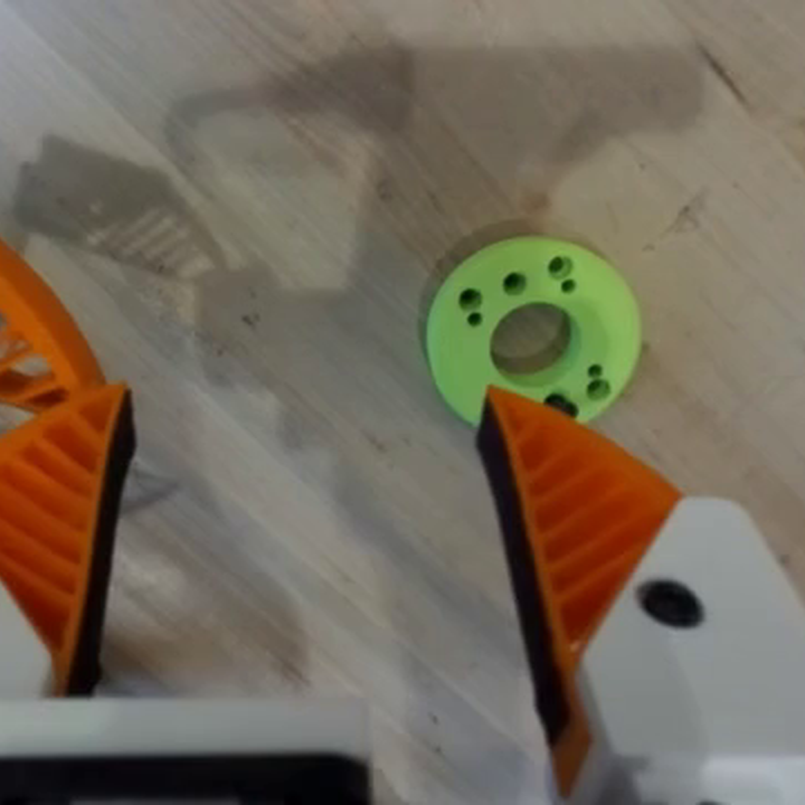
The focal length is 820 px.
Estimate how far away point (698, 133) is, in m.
0.33
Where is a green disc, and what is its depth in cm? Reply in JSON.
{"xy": [531, 269], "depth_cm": 33.3}
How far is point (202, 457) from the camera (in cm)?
39.6
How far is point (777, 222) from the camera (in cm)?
33.9
